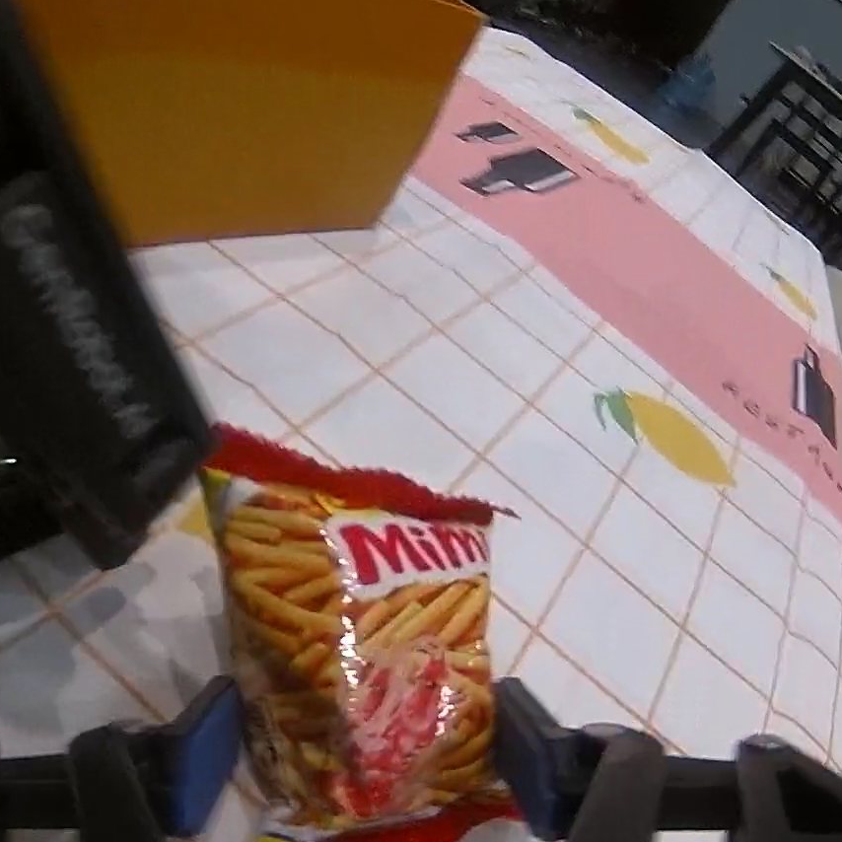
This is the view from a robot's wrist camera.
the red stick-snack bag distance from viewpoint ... 11.0 centimetres
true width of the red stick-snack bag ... 4.1 centimetres
